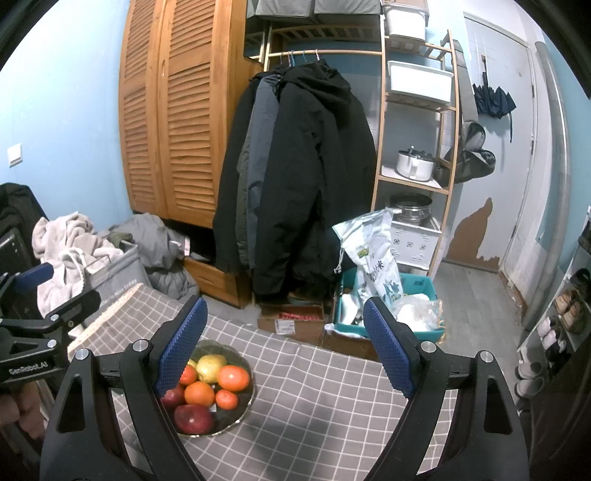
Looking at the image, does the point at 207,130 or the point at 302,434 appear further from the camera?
the point at 207,130

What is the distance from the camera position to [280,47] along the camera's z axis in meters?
0.81

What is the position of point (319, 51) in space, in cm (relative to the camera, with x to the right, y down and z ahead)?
(13.0, -72.3, 65.1)

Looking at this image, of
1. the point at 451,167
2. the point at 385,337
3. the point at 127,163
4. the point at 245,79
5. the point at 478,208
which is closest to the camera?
the point at 385,337

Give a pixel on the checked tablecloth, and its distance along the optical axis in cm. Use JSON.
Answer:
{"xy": [314, 389], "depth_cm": 40.6}

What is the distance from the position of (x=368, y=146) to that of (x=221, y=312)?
1019mm

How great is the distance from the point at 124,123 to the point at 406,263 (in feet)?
4.91

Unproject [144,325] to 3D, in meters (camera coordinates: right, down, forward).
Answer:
(-0.406, 0.246, 0.532)

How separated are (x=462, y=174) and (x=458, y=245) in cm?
100.9

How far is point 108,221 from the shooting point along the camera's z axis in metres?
1.01

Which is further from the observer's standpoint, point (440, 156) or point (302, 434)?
point (440, 156)

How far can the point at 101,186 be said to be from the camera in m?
0.92

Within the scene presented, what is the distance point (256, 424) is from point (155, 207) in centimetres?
105.1

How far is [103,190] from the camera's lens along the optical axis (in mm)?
938

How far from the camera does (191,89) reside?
664mm

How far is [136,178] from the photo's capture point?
99.6 cm

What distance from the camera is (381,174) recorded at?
2.435 feet

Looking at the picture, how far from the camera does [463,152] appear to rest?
61.0 cm
